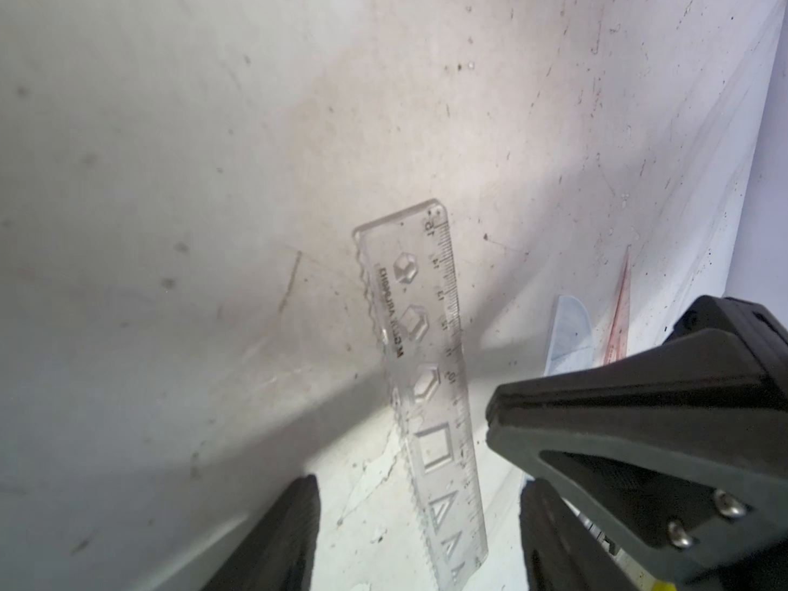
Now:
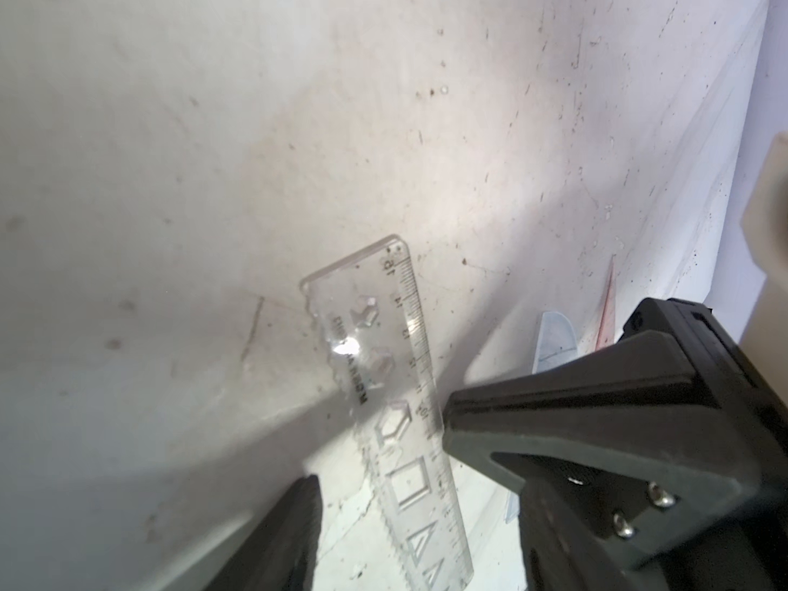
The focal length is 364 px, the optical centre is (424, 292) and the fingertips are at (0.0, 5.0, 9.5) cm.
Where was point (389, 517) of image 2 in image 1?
[415, 477]
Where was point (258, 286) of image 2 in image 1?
[296, 241]
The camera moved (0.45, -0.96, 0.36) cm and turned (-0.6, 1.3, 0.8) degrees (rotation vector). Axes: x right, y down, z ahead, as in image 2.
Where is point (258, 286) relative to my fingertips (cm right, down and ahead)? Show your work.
Same point in image 1: (296, 241)
Lens distortion: small
Corrected for the turn = (296, 241) rotated by (0.6, -1.3, -0.8) degrees = (286, 239)
Parallax in y = 239 - 286 = -47 px
Pixels from centre = 239 - 292 = -53 px
Depth = (focal length * move down - pixels from centre * move ahead) / parallax = (364 * (-0.96) - (-53) * 0.36) / (-47) = (-349.44 - (-19.08)) / (-47) = -330.36 / (-47) = 7.0 cm
Right of the camera = (x - centre x) * depth / focal length = (258 - 424) * 7.0 / 364 = -3.2 cm
Down from the camera = (y - centre y) * depth / focal length = (286 - 292) * 7.0 / 364 = -0.1 cm
From the fingertips = (right, down, depth) - fingertips = (-3.2, -0.1, 7.0) - (0.0, 5.0, 9.5) = (-3.2, -5.1, -2.5) cm
Between the fingers? no
